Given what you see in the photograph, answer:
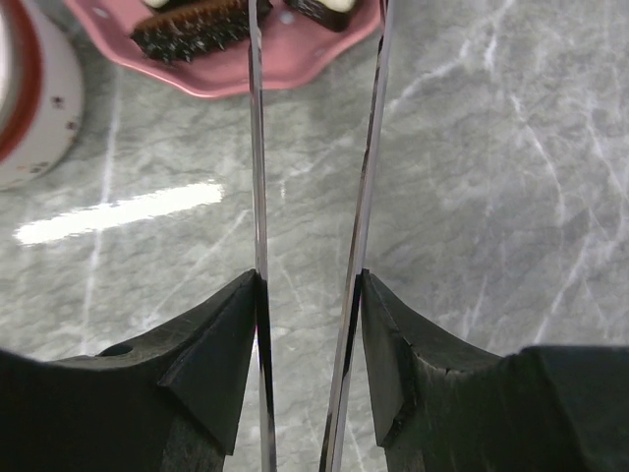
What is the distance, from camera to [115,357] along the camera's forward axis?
2.74 inches

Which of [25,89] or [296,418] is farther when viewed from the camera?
[296,418]

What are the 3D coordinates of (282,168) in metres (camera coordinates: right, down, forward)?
(-0.023, -0.039, 0.230)

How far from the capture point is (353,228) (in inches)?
9.17

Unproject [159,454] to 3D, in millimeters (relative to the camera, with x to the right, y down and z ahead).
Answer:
(-29, 39, 68)

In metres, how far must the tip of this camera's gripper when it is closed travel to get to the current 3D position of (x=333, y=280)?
0.086

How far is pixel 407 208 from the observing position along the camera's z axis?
9.18 inches

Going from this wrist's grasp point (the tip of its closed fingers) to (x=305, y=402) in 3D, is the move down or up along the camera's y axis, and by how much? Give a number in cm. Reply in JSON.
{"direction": "down", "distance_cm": 8.6}

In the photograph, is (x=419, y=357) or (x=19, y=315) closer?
(x=419, y=357)

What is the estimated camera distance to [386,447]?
0.294 feet

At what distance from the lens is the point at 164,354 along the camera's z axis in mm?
71

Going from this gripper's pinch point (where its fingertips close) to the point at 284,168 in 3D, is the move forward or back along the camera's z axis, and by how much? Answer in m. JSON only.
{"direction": "forward", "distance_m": 0.080}

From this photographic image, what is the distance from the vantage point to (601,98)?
23.3 centimetres

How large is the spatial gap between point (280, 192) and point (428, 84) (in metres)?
0.109

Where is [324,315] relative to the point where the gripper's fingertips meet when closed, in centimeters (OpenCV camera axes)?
(0.7, 3.1, 8.6)

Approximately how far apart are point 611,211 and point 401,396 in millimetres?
240

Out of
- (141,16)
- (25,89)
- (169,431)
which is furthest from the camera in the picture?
(141,16)

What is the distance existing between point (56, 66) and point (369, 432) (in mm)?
268

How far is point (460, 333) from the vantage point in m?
0.239

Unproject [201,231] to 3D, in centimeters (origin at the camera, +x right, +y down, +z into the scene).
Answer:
(-7.1, -0.1, 23.0)

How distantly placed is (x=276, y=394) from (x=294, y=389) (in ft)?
0.037

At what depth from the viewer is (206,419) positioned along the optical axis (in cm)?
8.6

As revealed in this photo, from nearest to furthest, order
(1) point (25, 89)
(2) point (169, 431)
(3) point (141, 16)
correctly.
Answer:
(2) point (169, 431) → (1) point (25, 89) → (3) point (141, 16)

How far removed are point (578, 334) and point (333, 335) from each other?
0.506 ft

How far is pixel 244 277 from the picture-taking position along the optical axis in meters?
0.136

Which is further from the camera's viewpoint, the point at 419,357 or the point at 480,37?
the point at 480,37
